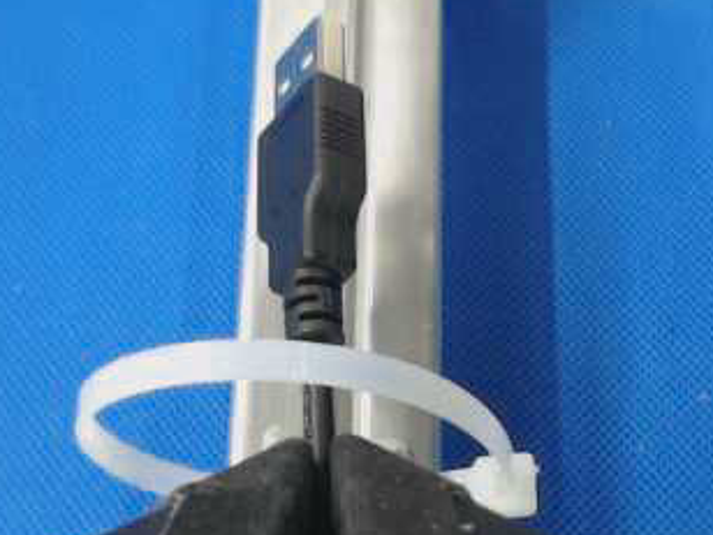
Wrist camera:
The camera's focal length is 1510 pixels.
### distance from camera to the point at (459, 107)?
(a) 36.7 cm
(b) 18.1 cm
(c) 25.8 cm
(c) 25.8 cm

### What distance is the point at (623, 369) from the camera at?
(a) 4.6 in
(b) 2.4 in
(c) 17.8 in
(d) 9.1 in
(d) 9.1 in

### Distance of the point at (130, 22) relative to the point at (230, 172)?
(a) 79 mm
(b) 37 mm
(b) 37 mm

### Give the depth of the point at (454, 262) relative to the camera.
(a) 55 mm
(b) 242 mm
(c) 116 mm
(b) 242 mm

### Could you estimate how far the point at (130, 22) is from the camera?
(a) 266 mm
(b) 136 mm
(a) 266 mm

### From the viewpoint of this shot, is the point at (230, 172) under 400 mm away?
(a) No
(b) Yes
(b) Yes

